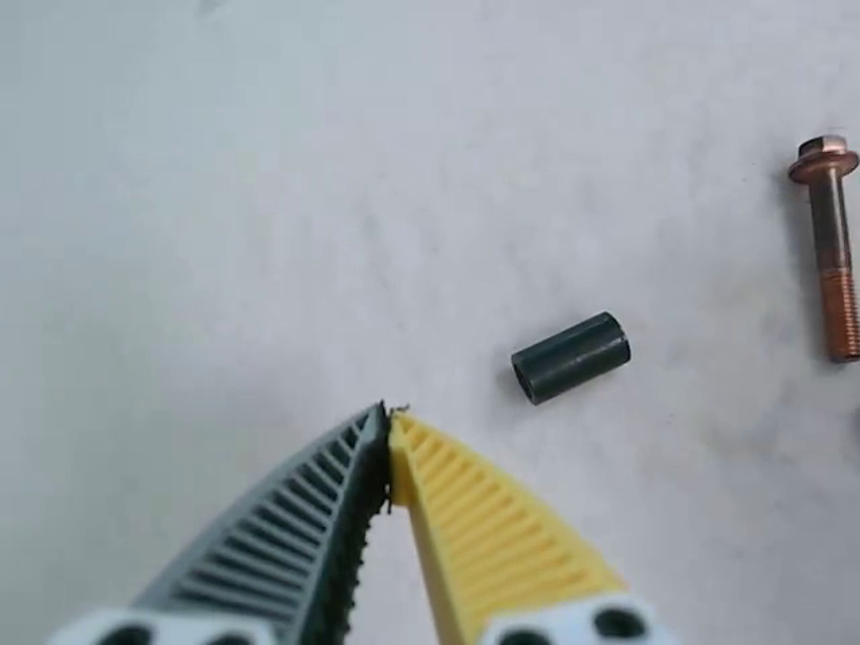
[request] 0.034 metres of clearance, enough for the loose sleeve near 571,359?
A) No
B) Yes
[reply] B)
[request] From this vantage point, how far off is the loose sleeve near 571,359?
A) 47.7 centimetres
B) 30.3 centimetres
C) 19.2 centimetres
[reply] C)
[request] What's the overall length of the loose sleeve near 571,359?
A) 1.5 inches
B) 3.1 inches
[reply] A)
